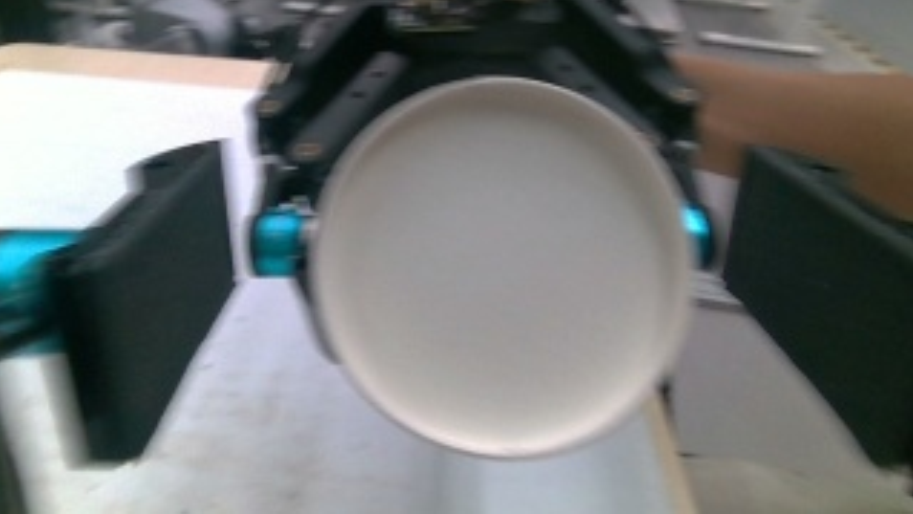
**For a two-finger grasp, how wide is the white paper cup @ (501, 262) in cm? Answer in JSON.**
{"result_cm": 6.8}

